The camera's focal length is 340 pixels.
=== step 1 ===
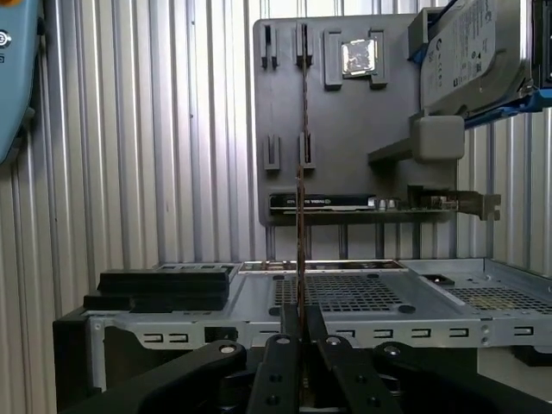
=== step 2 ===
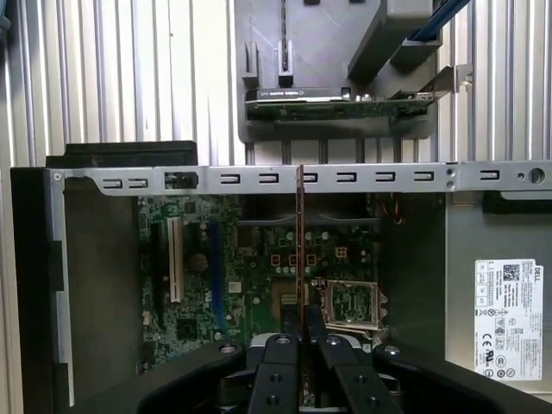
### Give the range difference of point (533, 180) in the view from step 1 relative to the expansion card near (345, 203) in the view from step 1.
0.072 meters

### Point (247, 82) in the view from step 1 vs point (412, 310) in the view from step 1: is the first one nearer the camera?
no

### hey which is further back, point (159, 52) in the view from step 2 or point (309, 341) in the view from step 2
point (159, 52) in the view from step 2

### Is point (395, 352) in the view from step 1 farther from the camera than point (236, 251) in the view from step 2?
no

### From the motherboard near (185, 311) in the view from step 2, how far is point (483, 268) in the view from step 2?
0.280 meters

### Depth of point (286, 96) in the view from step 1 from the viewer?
0.354 meters

